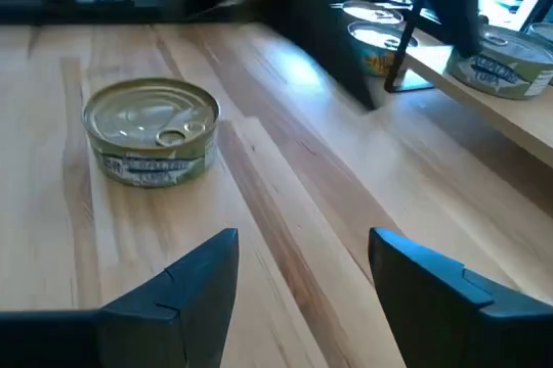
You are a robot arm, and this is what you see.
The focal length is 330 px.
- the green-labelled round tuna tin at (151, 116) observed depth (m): 0.220
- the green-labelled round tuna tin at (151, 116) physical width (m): 0.074
